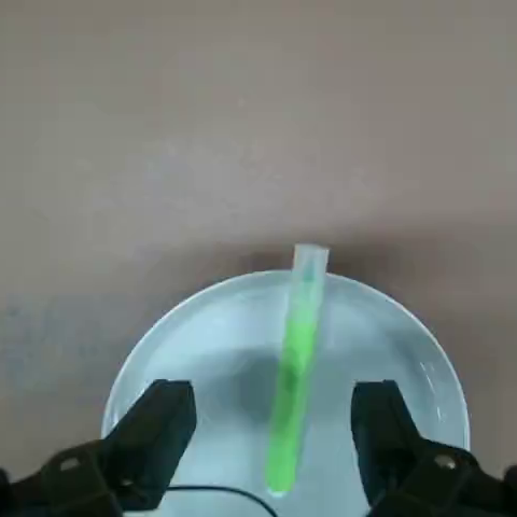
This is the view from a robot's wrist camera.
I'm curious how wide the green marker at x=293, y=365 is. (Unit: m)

Somewhere near 0.016 meters.

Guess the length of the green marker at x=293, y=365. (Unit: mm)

It measures roughly 130 millimeters.

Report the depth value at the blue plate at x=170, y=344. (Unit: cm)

Maybe 20.9 centimeters.

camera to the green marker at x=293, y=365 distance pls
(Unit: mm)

202 millimeters.

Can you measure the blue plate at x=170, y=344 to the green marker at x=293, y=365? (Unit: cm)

Approximately 6.3 centimeters.

